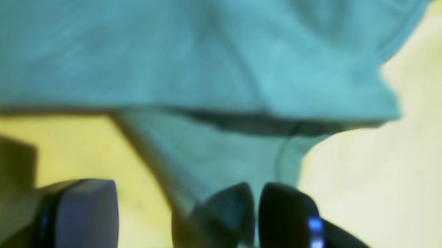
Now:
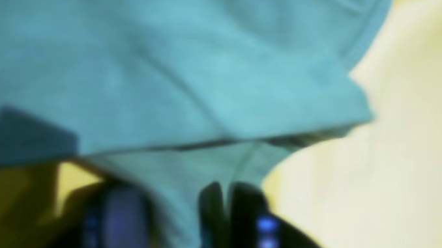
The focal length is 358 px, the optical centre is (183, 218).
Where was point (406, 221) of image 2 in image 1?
[407, 214]
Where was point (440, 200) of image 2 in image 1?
[438, 200]
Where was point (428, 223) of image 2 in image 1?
[425, 220]
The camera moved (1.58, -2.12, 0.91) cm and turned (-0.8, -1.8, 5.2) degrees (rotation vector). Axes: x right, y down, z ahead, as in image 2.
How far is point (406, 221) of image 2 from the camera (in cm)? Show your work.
Match in image 1: (407, 214)
Lens distortion: small
With the camera's turn undone = (407, 214) rotated by (0.8, 1.8, -5.2) degrees = (422, 188)
Disparity in y = 188 - 221 = -33 px
Pixels from centre = 188 - 218 = -30 px
Depth = (focal length * move down - pixels from centre * move ahead) / disparity = (358 * (-2.12) - (-30) * 0.91) / (-33) = (-758.96 - (-27.3)) / (-33) = -731.66 / (-33) = 22.2 cm
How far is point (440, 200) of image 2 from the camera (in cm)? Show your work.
Match in image 1: (438, 200)
Lens distortion: small
With the camera's turn undone = (438, 200) rotated by (0.8, 1.8, -5.2) degrees = (453, 170)
Disparity in y = 170 - 200 = -30 px
Pixels from centre = 170 - 218 = -48 px
Depth = (focal length * move down - pixels from centre * move ahead) / disparity = (358 * (-2.12) - (-48) * 0.91) / (-30) = (-758.96 - (-43.68)) / (-30) = -715.28 / (-30) = 23.8 cm
